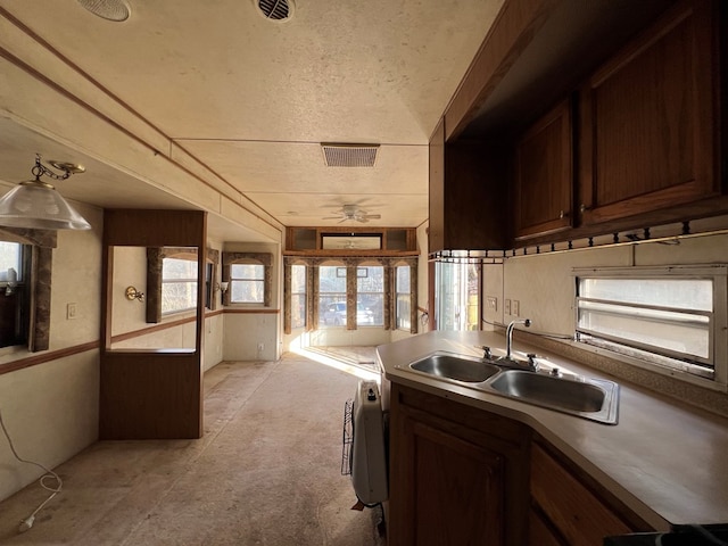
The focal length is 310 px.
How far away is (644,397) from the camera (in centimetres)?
124

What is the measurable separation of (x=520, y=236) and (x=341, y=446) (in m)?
2.22

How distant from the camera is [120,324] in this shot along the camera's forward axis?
3068 mm

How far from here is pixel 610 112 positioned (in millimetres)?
1134

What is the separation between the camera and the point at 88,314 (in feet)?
8.61

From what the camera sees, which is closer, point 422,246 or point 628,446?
point 628,446

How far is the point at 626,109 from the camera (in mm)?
1067

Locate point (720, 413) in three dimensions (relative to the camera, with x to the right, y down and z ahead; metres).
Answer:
(1.24, 0.49, 1.07)

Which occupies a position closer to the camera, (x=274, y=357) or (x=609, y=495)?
(x=609, y=495)

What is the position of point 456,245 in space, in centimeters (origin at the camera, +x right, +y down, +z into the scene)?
(57, -17, 190)

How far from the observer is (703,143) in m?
0.82

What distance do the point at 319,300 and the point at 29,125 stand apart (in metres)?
5.12

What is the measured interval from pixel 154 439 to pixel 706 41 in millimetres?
3994

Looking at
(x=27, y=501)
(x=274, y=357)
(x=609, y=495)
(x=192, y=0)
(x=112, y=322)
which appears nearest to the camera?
(x=609, y=495)

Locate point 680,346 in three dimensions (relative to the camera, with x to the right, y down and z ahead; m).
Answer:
(1.29, 0.30, 1.25)

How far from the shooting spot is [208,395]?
381cm

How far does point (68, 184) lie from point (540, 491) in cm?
302

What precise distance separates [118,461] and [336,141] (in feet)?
9.81

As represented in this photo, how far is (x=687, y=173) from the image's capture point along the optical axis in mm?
863

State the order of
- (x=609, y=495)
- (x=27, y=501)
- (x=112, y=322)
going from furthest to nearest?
(x=112, y=322) → (x=27, y=501) → (x=609, y=495)

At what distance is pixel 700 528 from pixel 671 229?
1001 millimetres

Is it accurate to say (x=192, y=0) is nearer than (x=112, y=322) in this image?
Yes

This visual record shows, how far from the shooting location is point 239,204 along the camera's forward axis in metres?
3.54
